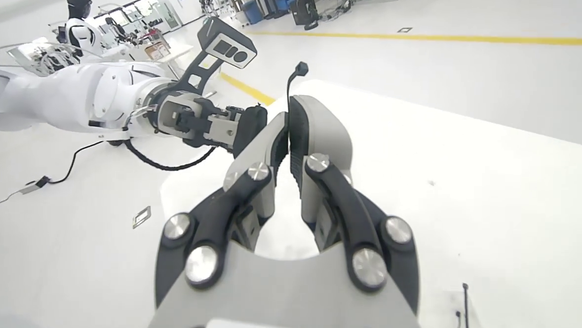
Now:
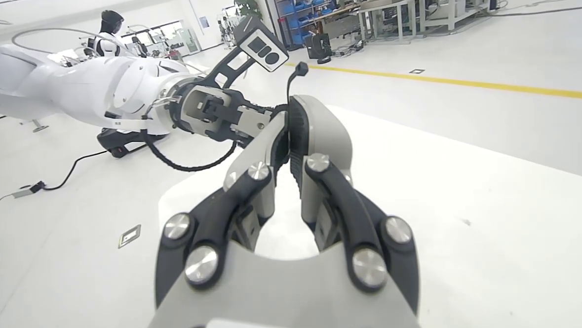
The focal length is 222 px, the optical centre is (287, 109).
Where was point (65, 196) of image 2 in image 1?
[71, 188]
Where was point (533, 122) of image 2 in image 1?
[514, 73]
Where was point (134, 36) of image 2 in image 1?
[107, 17]
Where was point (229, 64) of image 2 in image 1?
[200, 65]
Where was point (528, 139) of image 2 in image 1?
[508, 90]
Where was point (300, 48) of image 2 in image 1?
[286, 14]
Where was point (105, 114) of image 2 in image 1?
[89, 122]
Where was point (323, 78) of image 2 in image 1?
[311, 45]
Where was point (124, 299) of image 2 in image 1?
[147, 269]
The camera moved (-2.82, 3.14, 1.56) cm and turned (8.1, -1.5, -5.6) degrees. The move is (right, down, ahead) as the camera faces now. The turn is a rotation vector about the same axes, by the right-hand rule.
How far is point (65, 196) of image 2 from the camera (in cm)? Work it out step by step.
Same point in image 1: (71, 188)
Lens distortion: small
Without the rotation = (71, 188) rotated by (-8.1, 1.5, 5.6) degrees = (62, 200)
Parallax in y = 200 - 196 = 4 px, too small to triangulate
Depth by eye ~ 216.0 cm
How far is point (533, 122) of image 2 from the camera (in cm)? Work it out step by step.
Same point in image 1: (514, 73)
Lens distortion: small
Without the rotation = (514, 73) rotated by (-8.1, 1.5, 5.6) degrees = (526, 127)
Parallax in x = 526 - 533 = -7 px, too small to triangulate
Depth by eye ~ 134.1 cm
